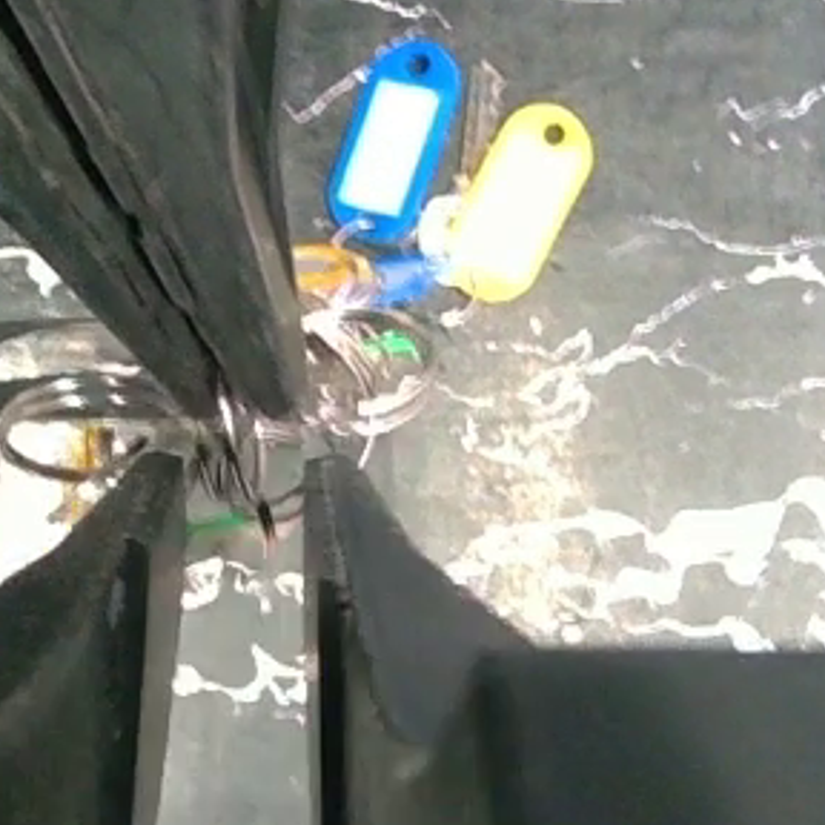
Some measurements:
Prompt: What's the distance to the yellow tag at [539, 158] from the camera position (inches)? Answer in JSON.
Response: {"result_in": 11.5}

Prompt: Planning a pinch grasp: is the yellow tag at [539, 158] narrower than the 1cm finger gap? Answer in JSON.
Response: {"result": false}

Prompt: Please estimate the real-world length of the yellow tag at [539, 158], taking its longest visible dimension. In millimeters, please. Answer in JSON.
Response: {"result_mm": 50}

